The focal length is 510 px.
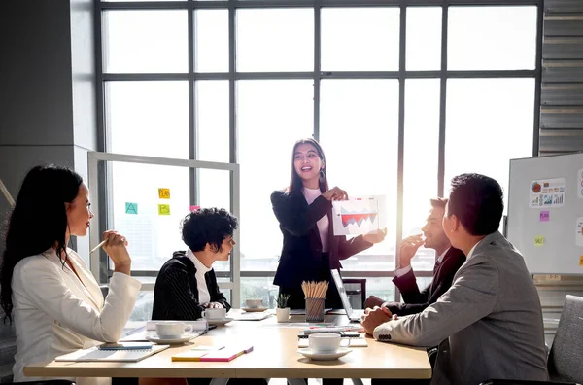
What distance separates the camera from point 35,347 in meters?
1.69

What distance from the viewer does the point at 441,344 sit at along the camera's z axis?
6.51 ft

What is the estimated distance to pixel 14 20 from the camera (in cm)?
448

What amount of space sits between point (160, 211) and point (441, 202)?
8.65 feet

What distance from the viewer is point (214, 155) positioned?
15.9ft

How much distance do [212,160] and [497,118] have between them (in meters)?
2.66

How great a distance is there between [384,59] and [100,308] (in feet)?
11.9

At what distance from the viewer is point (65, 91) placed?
14.5 ft

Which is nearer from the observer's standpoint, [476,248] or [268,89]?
[476,248]

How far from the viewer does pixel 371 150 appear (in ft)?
15.7

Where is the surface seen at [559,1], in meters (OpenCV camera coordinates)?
(2.37, -1.69, 4.55)

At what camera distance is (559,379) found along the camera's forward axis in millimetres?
1965

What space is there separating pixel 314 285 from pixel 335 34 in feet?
10.5

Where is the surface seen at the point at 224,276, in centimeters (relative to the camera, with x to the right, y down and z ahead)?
(-60, 76, 464)

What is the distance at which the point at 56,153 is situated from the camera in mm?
4410

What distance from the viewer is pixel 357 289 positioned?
12.8 ft

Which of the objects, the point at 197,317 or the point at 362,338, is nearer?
the point at 362,338

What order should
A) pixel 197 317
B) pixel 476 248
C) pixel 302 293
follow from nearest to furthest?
pixel 476 248 → pixel 197 317 → pixel 302 293

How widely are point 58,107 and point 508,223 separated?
12.9ft

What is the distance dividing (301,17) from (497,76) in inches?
74.0

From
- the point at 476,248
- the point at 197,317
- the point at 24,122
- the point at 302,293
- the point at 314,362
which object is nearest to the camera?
the point at 314,362

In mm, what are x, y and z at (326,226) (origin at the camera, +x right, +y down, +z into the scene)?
(212, 201, 3078)

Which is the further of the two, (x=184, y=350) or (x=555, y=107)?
(x=555, y=107)
